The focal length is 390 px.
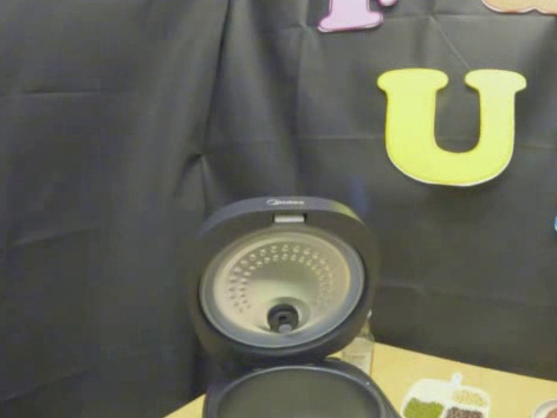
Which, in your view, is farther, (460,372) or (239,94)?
(239,94)

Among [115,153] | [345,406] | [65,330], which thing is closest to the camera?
[345,406]

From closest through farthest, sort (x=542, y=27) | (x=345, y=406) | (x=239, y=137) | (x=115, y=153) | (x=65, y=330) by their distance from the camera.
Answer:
1. (x=345, y=406)
2. (x=542, y=27)
3. (x=65, y=330)
4. (x=115, y=153)
5. (x=239, y=137)

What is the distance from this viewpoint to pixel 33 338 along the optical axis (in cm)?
76.6

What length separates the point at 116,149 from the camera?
965mm

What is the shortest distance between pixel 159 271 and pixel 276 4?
3.254 ft

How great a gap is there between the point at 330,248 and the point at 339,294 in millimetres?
93

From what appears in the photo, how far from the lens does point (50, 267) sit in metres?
0.827

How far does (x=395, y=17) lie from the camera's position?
2.814ft

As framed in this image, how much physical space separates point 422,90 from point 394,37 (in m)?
0.197

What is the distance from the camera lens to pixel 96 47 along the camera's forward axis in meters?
0.907

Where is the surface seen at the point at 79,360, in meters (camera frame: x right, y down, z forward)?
(-0.555, 0.411, 0.837)

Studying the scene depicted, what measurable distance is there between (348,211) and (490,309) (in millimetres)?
582

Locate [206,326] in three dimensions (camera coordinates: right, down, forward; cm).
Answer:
(-10.0, 16.9, 47.0)

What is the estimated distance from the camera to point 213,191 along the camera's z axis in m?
1.133

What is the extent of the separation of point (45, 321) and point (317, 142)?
880mm

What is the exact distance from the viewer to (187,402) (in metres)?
1.013

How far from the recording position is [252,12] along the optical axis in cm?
110.8

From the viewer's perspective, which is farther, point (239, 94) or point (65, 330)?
point (239, 94)

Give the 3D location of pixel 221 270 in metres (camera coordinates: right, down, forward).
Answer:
(-0.070, 0.082, 0.451)

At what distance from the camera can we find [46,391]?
0.756 m

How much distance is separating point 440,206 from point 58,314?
0.995m
